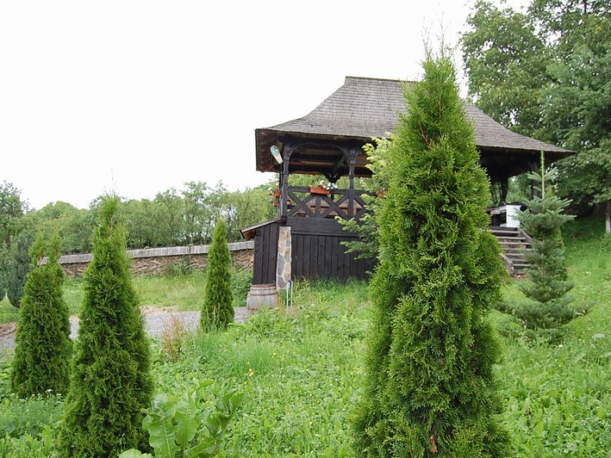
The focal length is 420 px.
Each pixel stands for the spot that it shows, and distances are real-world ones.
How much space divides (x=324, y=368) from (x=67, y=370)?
2711mm

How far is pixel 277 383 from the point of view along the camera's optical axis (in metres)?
3.99

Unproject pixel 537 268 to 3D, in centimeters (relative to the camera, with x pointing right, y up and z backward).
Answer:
(276, -47, -489)

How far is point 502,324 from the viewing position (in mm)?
5105

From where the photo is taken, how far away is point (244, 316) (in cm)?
884

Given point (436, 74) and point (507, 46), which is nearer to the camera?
point (436, 74)

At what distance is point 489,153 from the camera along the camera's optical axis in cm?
1166

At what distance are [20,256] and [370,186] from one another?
983cm

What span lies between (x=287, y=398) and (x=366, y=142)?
7.75 m

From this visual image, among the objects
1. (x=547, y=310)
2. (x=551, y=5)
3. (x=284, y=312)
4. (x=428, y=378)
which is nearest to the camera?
(x=428, y=378)

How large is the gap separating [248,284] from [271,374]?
756 cm

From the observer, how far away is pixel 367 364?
209 cm

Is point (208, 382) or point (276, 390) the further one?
point (276, 390)

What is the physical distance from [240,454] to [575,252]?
36.8ft

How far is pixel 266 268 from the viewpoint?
33.2ft

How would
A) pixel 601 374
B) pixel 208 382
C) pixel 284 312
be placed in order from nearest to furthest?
pixel 208 382 < pixel 601 374 < pixel 284 312

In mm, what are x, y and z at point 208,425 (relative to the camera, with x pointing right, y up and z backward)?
(-545, -1114, -2365)

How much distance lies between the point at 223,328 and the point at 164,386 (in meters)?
2.38

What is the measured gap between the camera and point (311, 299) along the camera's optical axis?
8054 mm

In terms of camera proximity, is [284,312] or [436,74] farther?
[284,312]

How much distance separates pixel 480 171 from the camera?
2075 millimetres

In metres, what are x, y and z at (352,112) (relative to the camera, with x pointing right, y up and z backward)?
(1.30, 3.26, -11.58)

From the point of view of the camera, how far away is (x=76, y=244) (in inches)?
746
